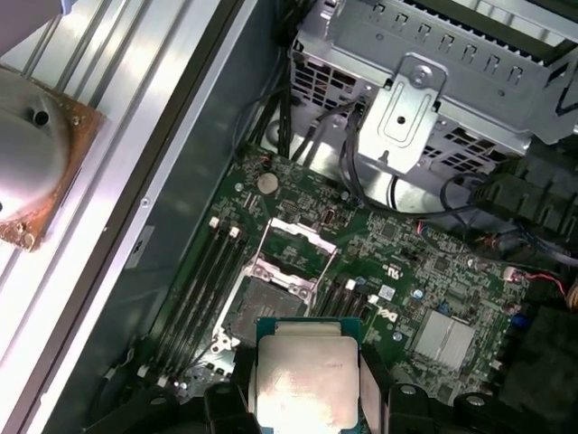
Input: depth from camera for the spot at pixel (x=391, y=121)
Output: 10 inches
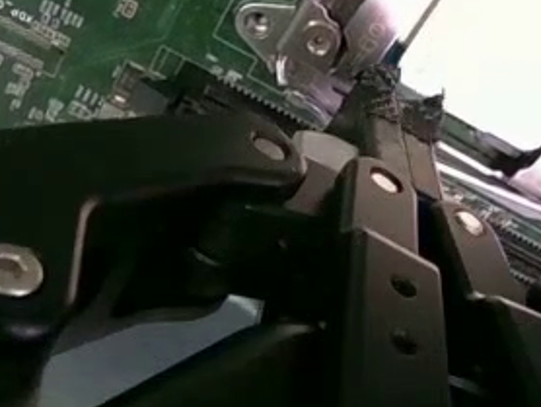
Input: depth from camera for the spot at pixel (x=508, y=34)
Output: 6 inches
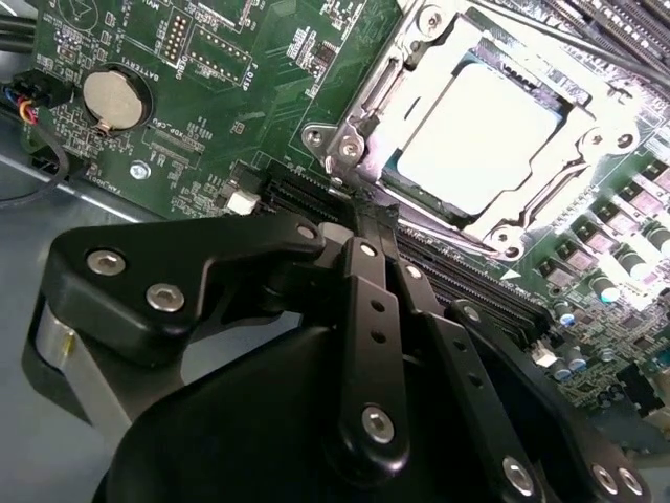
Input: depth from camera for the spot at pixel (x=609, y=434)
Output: 9 inches
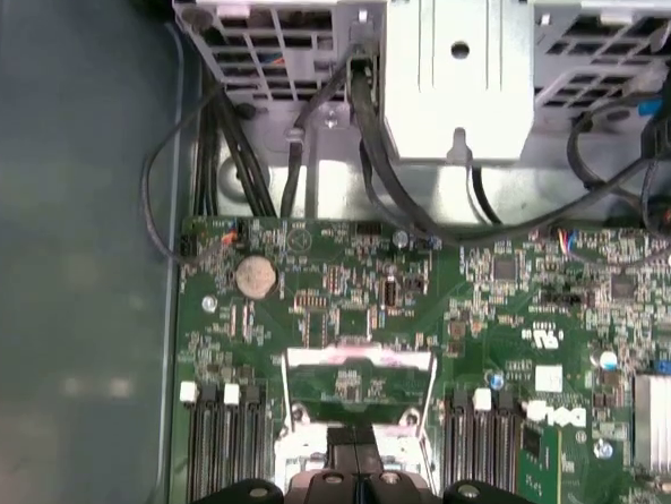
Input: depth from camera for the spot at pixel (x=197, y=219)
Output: 9 inches
